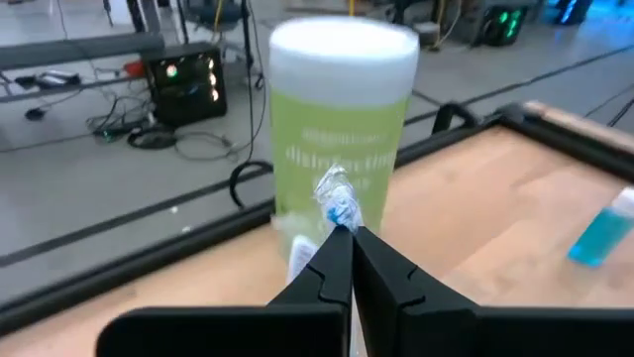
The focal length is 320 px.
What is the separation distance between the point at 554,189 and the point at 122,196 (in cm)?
186.4

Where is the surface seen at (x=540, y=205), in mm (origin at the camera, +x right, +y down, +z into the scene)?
(288, 31, 414)

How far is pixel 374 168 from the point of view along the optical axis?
24.0 cm

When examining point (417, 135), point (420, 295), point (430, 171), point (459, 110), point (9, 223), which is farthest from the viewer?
point (417, 135)

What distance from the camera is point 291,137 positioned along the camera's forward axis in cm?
23.0

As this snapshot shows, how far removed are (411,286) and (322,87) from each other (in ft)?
0.511

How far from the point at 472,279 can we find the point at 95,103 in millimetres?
3060

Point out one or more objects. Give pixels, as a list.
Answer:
- toothbrush [336, 203]

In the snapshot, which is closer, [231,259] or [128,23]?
[231,259]

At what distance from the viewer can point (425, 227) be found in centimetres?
37.7

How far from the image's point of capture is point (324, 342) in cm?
3.6

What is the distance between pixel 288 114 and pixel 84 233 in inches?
66.24

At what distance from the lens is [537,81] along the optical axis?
334.5cm

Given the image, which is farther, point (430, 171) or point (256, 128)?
point (256, 128)

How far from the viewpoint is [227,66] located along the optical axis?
2880 mm

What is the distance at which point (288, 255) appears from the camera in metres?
0.315

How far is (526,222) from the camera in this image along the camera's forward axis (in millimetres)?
389

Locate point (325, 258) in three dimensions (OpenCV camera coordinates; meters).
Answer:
(0.001, 0.019, 0.080)
